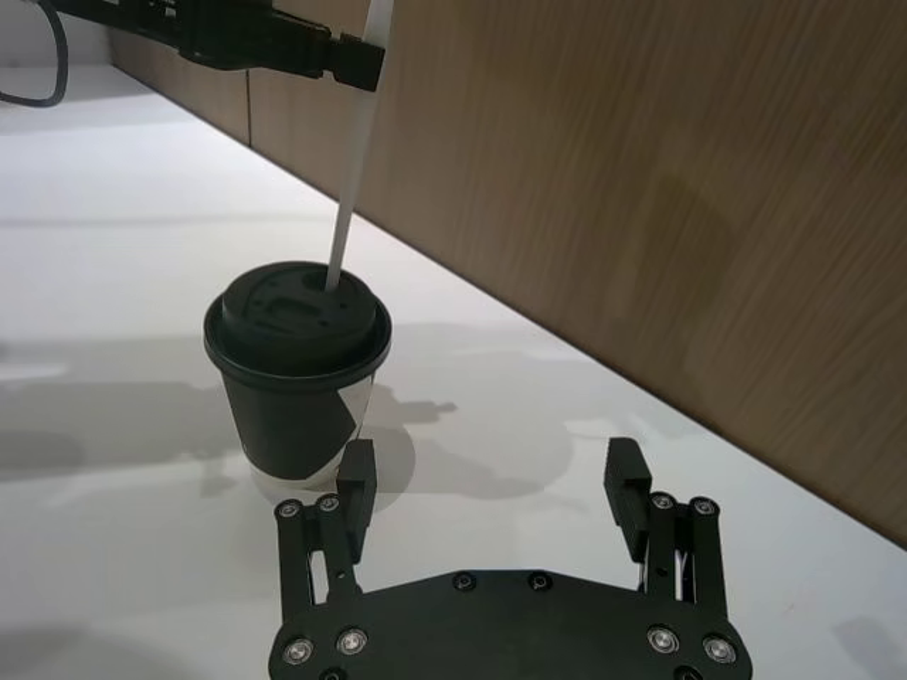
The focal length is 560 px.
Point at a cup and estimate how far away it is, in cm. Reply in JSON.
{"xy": [298, 350], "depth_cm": 24.5}
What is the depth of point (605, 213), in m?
0.399
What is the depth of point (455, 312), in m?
0.472
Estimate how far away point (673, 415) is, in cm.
41.2
